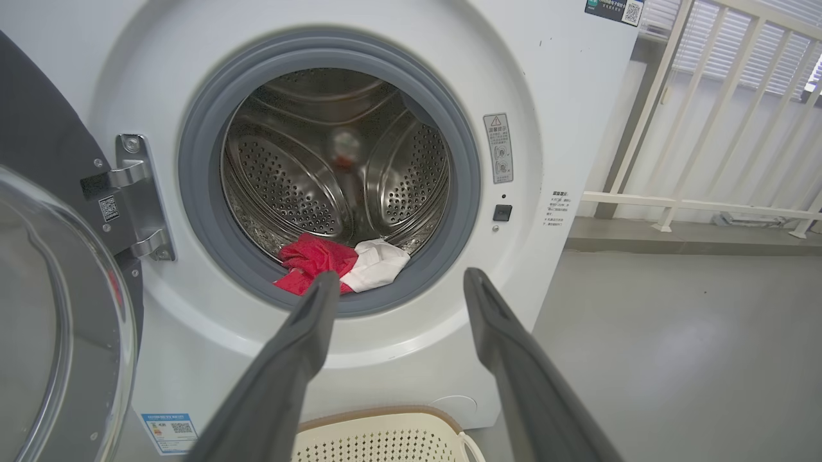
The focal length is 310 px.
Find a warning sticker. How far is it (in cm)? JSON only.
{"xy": [498, 132], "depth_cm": 33.9}
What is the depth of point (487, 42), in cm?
29.2
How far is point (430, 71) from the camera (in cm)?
30.4
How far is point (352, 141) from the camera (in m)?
0.664
